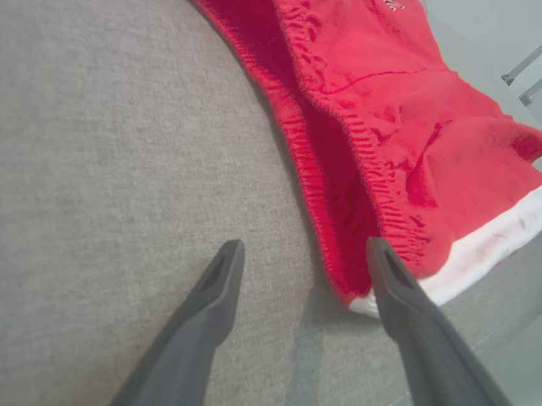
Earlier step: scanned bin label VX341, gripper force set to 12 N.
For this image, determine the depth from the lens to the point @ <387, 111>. around 151 millimetres
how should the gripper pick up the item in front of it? Pinch the edge gently
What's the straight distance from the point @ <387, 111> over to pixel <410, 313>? around 112 millimetres
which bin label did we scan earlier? The scanned bin label was VX341.
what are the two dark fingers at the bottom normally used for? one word Gripping
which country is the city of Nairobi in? Nairobi is in Kenya.
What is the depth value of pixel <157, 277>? around 100 millimetres
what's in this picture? A red piece of clothing with a white band lies on a grey fabric surface, with two dark gripper fingers in the foreground.
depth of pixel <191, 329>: around 72 millimetres
